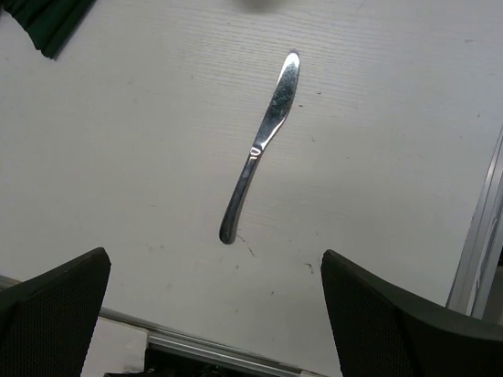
Measured sideways from the fingers, the position of the green cloth seen at (49, 16) is 8 inches left.
For the fingertips to be even with the green cloth seen at (49, 16), the arm must advance 15 inches.
